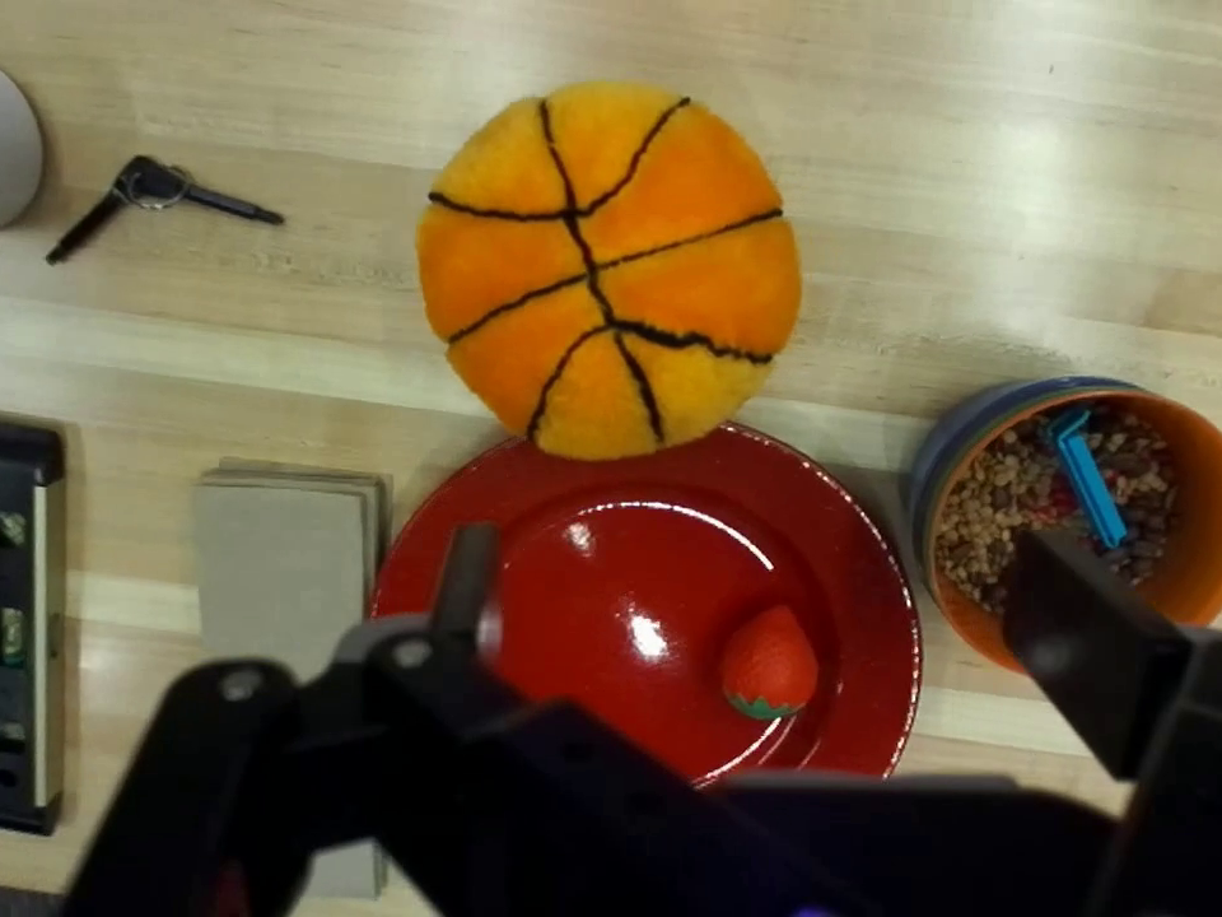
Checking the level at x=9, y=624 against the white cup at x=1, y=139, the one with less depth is the white cup.
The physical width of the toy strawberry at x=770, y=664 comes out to 0.05 m.
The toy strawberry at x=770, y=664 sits 0.42 m from the camera.
